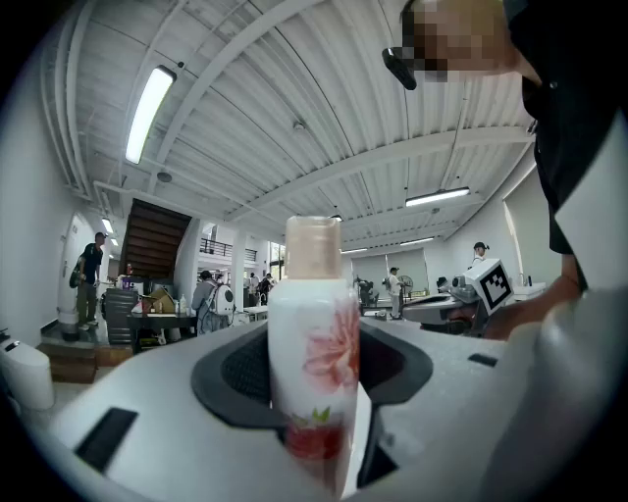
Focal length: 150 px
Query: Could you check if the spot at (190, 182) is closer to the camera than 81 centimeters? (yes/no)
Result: No
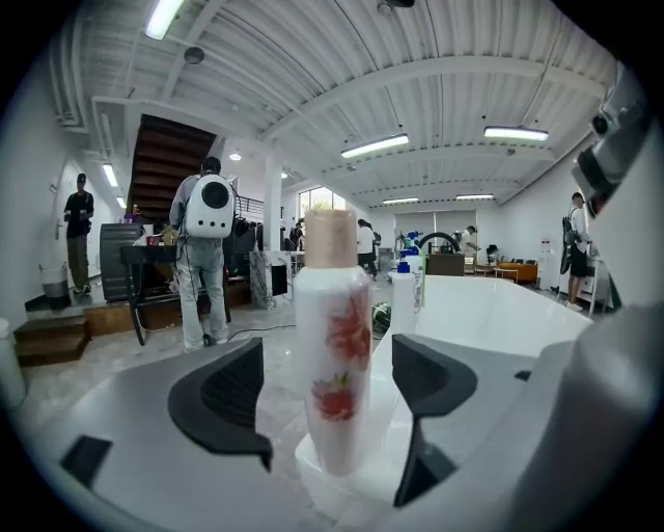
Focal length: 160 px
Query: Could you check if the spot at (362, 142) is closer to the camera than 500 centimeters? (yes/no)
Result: Yes
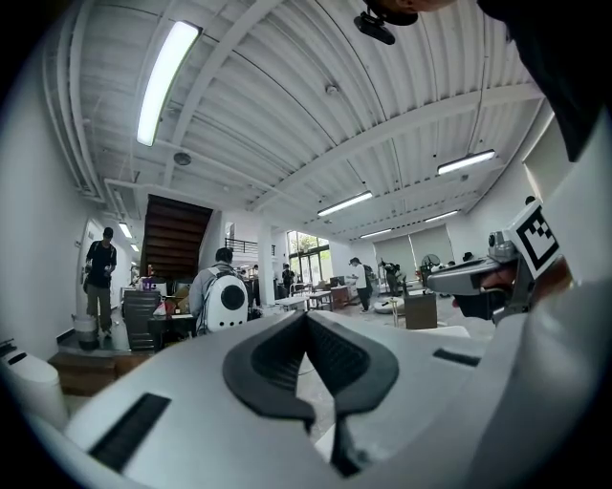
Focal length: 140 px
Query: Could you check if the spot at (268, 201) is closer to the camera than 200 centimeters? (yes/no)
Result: No
